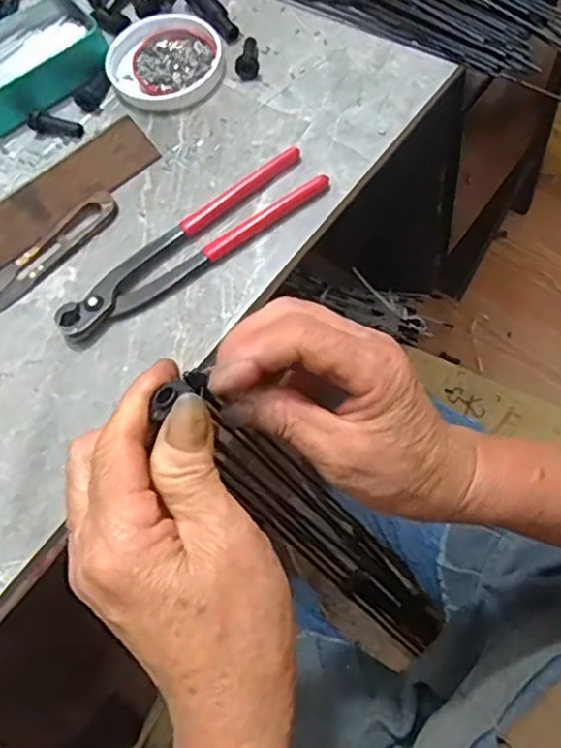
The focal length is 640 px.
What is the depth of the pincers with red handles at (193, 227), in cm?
43.0
